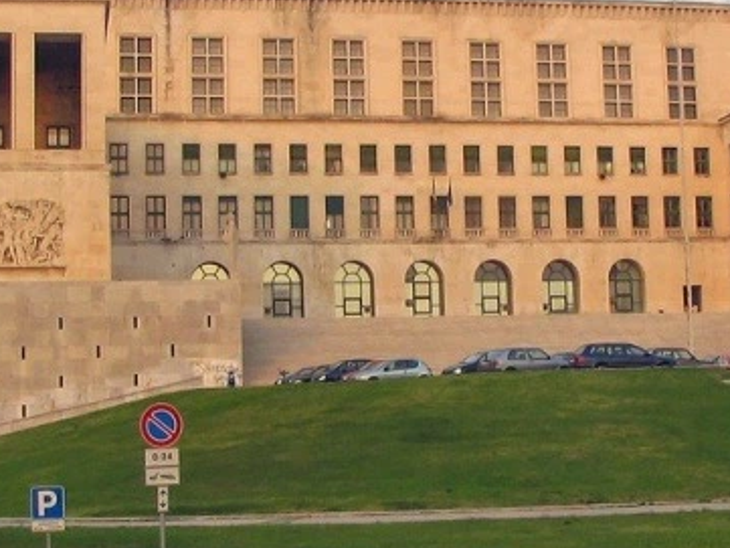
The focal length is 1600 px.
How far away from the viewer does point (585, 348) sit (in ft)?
222

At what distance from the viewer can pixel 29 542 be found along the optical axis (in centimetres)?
3457

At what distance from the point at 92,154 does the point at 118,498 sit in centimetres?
3092

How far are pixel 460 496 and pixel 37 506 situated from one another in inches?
631

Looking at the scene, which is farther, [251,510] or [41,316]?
[41,316]

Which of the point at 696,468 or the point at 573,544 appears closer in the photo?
the point at 573,544

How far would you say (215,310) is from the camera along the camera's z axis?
70.9m

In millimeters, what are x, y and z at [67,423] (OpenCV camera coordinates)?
(-11527, 5844, 63357)

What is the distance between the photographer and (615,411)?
51.6 meters

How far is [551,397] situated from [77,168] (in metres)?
28.8

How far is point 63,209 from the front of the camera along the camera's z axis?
240 feet

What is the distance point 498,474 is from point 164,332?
28828mm

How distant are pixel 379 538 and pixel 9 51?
183ft

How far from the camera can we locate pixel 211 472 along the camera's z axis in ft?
157

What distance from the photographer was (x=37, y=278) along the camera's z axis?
7224cm

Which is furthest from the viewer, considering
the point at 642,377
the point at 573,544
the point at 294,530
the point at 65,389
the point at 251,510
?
the point at 65,389

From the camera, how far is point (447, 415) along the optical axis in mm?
52244

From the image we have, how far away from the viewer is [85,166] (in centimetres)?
7368

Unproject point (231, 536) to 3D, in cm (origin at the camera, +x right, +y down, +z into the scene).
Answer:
(-272, 538, 3289)

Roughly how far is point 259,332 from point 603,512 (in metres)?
44.2

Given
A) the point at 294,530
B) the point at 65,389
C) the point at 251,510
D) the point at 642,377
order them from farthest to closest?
the point at 65,389 > the point at 642,377 > the point at 251,510 > the point at 294,530

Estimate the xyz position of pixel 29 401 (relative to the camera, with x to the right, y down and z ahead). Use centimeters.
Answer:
(-1404, 537, 6852)

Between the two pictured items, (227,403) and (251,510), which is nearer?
(251,510)
